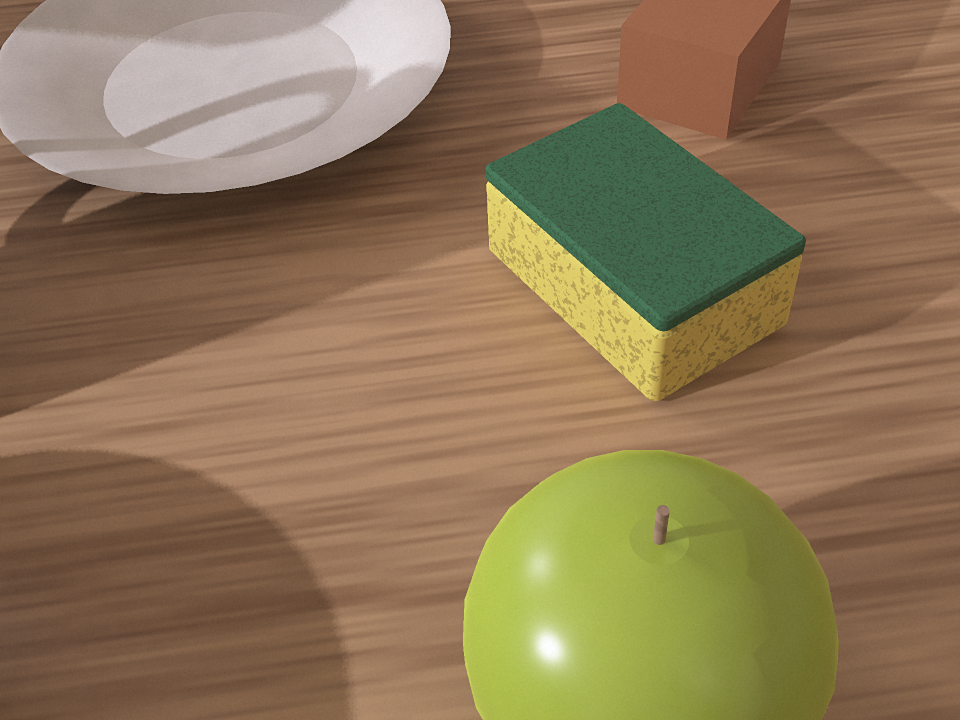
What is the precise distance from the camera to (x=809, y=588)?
23.3 cm

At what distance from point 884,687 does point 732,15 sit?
25.2 centimetres

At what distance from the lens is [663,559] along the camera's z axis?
0.739ft

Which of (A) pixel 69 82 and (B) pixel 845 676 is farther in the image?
(A) pixel 69 82

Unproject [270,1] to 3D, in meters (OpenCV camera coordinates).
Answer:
(-0.092, -0.157, 0.502)

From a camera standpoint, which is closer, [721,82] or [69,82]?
[721,82]

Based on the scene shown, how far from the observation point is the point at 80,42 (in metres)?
0.477

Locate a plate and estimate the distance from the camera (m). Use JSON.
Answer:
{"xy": [212, 86], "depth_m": 0.465}

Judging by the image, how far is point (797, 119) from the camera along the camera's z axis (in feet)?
1.448

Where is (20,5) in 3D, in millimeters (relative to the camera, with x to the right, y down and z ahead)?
(-209, -161, 521)

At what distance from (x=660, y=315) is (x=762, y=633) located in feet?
0.394

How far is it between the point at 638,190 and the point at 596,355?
0.175 feet

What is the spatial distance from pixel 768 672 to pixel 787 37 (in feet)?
1.088

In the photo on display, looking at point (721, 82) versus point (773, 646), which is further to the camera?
point (721, 82)

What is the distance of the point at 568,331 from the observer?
0.371 meters

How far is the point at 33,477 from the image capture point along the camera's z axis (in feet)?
1.116

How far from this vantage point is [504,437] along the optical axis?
1.126 feet

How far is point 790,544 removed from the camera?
0.237 meters

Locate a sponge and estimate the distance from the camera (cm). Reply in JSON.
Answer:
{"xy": [642, 248], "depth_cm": 34.1}
